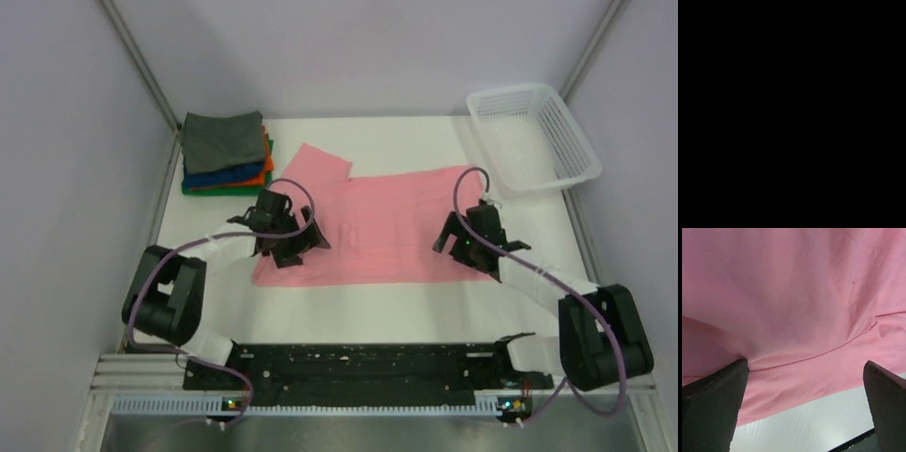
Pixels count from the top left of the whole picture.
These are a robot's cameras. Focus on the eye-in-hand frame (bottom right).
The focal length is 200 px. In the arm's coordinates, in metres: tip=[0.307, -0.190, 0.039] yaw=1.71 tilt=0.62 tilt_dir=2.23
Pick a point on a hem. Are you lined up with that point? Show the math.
Hem: at (811, 356)
Going straight down, the gripper lands at: (788, 350)
Gap right in the image ≈ 0.026 m
Gap up in the image ≈ -0.018 m
Image right, in the arm's axes = (cos(yaw), sin(yaw)) = (cos(1.71), sin(1.71)) = (-0.139, 0.990)
Image up, in the arm's axes = (-sin(yaw), cos(yaw)) = (-0.990, -0.139)
Move = gap right * image right + gap up * image up = 0.026 * (-0.139, 0.990) + (-0.018) * (-0.990, -0.139) = (0.014, 0.028) m
Target = tip + move = (0.307, -0.190) + (0.014, 0.028) = (0.321, -0.162) m
Distance to move = sqrt(0.014^2 + 0.028^2) = 0.031 m
Lined up (within 0.02 m)? 0.031 >= 0.02, so no
